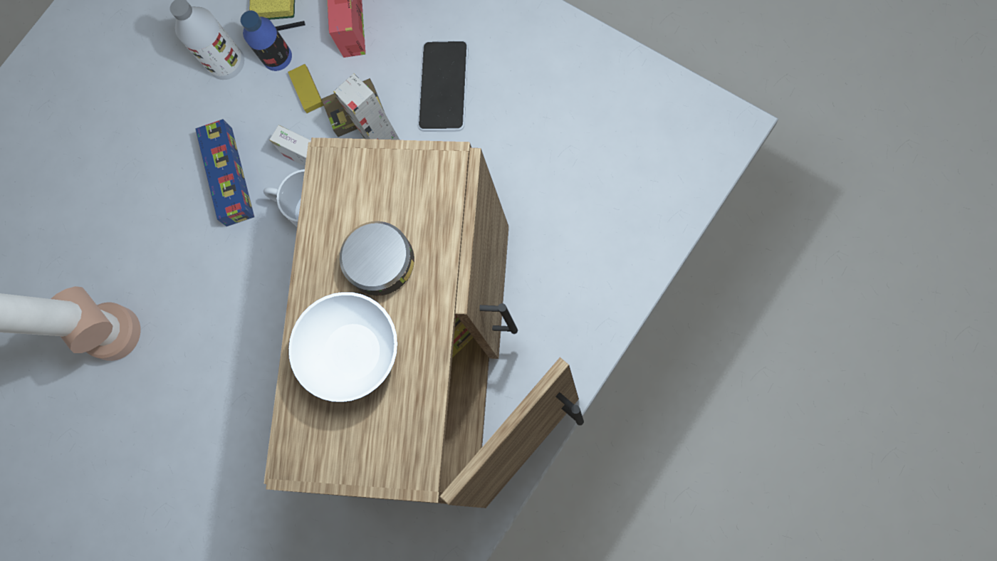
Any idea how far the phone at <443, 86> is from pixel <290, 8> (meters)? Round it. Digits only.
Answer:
0.3
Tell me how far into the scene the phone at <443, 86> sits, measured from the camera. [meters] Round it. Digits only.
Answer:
1.6
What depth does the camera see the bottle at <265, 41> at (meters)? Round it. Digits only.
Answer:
1.5
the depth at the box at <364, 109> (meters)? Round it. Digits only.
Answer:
1.4
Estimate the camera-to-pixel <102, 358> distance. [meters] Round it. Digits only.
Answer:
1.5
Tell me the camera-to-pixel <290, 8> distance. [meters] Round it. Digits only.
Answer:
1.6
